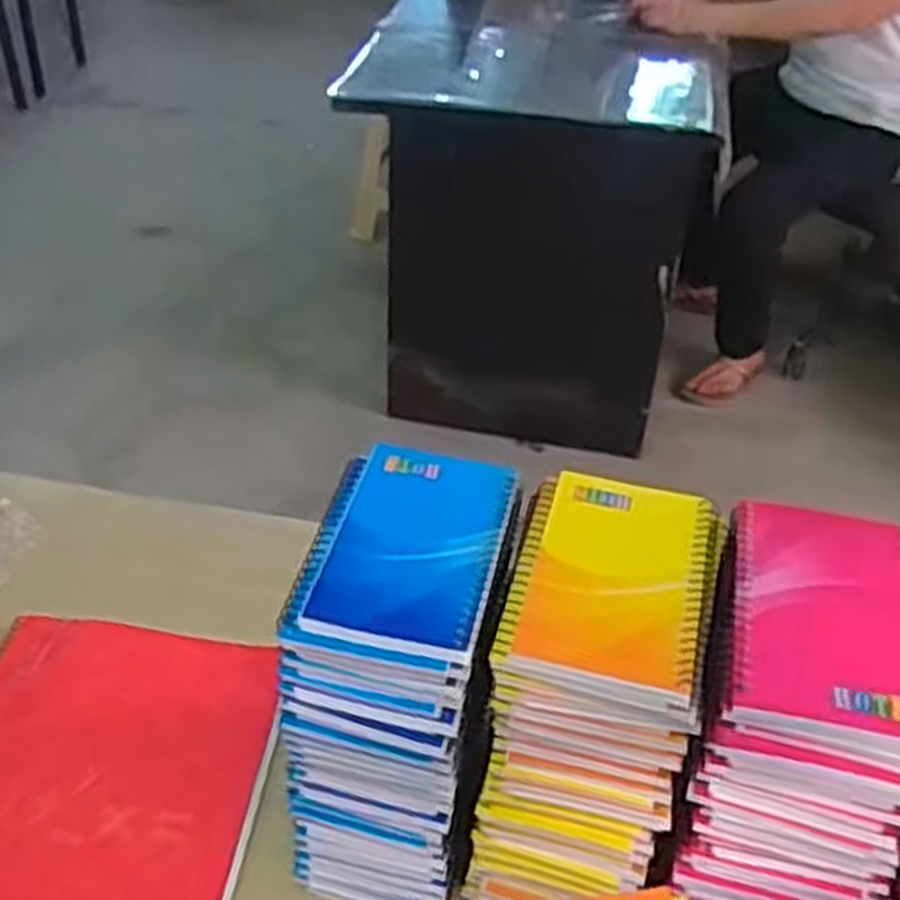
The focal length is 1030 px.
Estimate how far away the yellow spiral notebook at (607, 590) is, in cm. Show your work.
Endpoints: (644, 485), (595, 688)
Actual size: about 10.2 cm
Apparent size = sqrt((644 - 595)^2 + (688 - 485)^2) = 209 px
Distance = focal length * actual size / apparent size = 1030 * 10.2 / 209 = 50.3 cm
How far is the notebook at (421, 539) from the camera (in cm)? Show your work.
Endpoints: (443, 454), (387, 649)
Actual size: about 10.2 cm
Apparent size = sqrt((443 - 387)^2 + (649 - 454)^2) = 203 px
Distance = focal length * actual size / apparent size = 1030 * 10.2 / 203 = 51.8 cm
